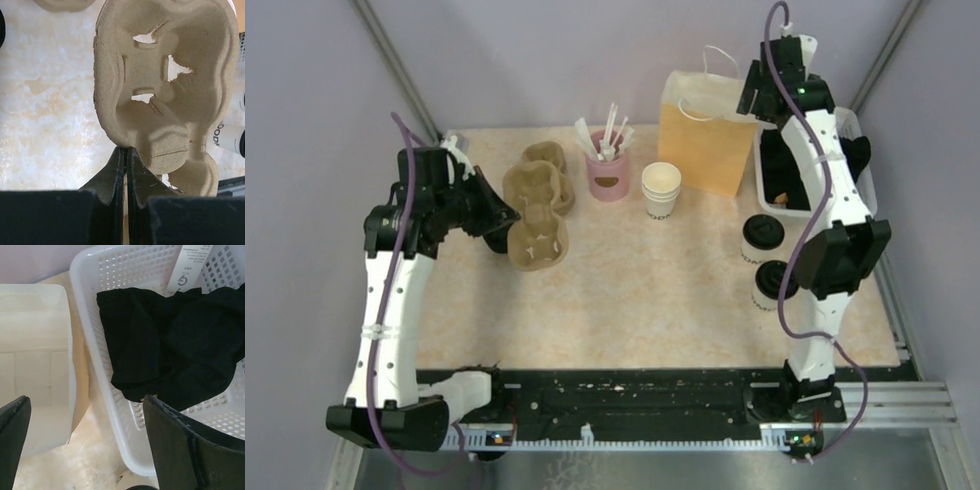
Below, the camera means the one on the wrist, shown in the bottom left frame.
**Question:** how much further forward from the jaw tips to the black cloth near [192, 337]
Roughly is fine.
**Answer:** 15 centimeters

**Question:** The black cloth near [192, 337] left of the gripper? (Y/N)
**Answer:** N

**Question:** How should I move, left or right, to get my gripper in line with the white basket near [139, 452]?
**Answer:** right

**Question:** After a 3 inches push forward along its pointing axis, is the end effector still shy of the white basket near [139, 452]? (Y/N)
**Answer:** N

